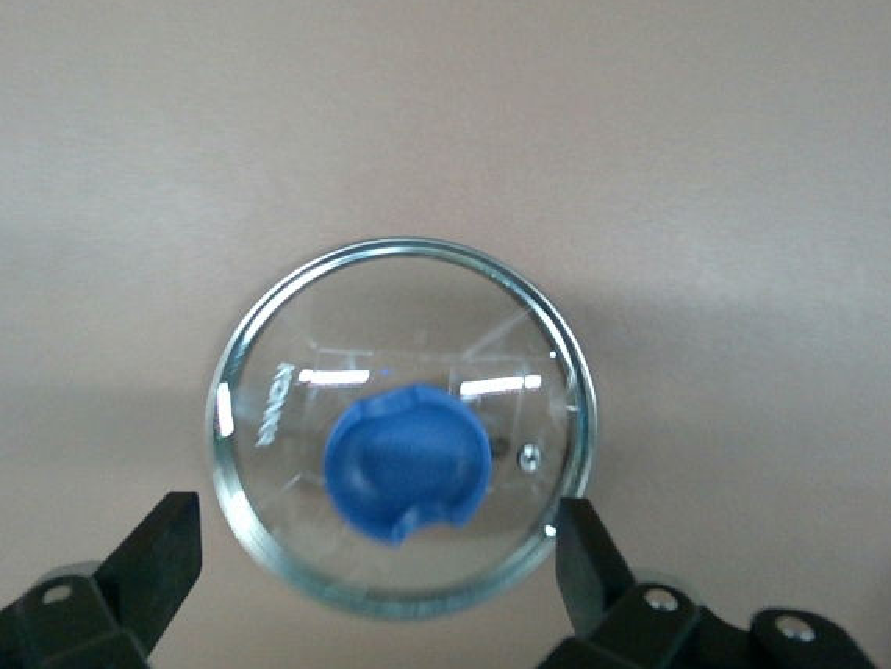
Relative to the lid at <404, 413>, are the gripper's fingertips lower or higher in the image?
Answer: lower
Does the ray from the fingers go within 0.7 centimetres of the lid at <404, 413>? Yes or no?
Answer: no
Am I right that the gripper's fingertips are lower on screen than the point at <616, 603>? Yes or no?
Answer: no
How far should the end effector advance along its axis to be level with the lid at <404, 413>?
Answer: 0.060 metres
